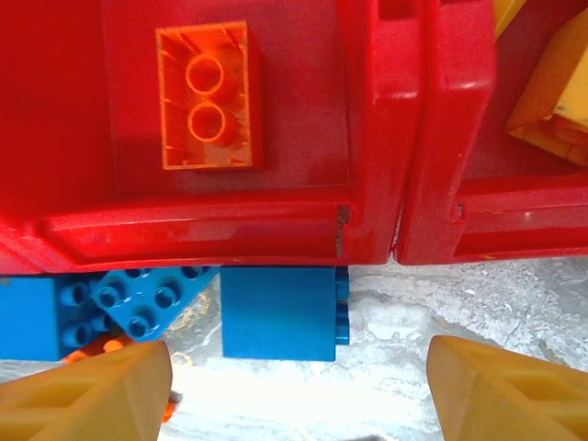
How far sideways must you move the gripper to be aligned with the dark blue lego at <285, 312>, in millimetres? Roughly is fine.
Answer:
4 mm to the left
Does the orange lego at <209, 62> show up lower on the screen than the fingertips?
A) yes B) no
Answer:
B
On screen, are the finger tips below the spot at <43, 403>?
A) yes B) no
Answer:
B
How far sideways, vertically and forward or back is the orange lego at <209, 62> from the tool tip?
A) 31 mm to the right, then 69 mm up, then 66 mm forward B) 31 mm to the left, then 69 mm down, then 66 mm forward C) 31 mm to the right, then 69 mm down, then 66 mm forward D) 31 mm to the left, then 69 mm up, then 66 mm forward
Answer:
D
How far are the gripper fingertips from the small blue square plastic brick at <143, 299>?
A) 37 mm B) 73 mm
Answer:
B
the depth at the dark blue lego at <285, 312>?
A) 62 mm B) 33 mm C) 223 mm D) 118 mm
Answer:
D
